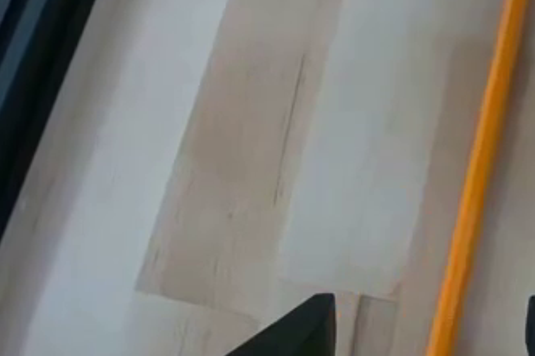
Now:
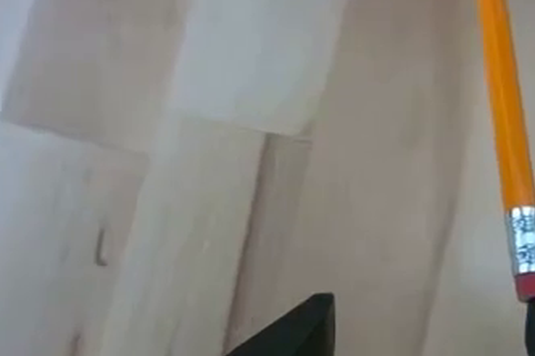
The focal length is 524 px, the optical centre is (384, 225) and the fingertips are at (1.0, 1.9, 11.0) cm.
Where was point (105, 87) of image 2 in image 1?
[222, 257]
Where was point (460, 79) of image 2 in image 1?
[530, 241]
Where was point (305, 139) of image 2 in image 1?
[393, 300]
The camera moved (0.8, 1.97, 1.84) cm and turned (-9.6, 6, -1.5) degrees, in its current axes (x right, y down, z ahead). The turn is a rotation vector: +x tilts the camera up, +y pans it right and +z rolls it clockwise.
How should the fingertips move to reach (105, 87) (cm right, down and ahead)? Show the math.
Match in image 1: (222, 257)
Lens distortion: small
Without the rotation = (222, 257) rotated by (9.6, -6, 1.5) degrees = (159, 163)
Shift in y = 163 - 87 = 76 px
Pixels from centre = 163 - 225 = -62 px
Depth = (focal length * move down - pixels from centre * move ahead) / shift = (524 * 1.97 - (-62) * 1.84) / 76 = (1032.28 - (-114.08)) / 76 = 1146.36 / 76 = 15.1 cm
Right of the camera = (x - centre x) * depth / focal length = (105 - 384) * 15.1 / 524 = -8.0 cm
Down from the camera = (y - centre y) * depth / focal length = (87 - 225) * 15.1 / 524 = -4.0 cm
Offset = (right, down, depth) - fingertips = (-8.0, -4.0, 15.1) - (1.0, 1.9, 11.0) = (-9.0, -5.9, 4.1) cm
Would the fingertips close on that exact spot? no
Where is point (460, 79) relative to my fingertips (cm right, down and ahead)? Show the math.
Match in image 1: (530, 241)
Lens distortion: small
Without the rotation = (530, 241) rotated by (9.6, -6, 1.5) degrees = (474, 156)
Shift in y = 156 - 79 = 77 px
Pixels from centre = 156 - 225 = -69 px
Depth = (focal length * move down - pixels from centre * move ahead) / shift = (524 * 1.97 - (-69) * 1.84) / 77 = (1032.28 - (-126.96)) / 77 = 1159.24 / 77 = 15.1 cm
Right of the camera = (x - centre x) * depth / focal length = (460 - 384) * 15.1 / 524 = 2.2 cm
Down from the camera = (y - centre y) * depth / focal length = (79 - 225) * 15.1 / 524 = -4.2 cm
Offset = (right, down, depth) - fingertips = (2.2, -4.2, 15.1) - (1.0, 1.9, 11.0) = (1.2, -6.1, 4.1) cm
Would the fingertips close on that exact spot? no
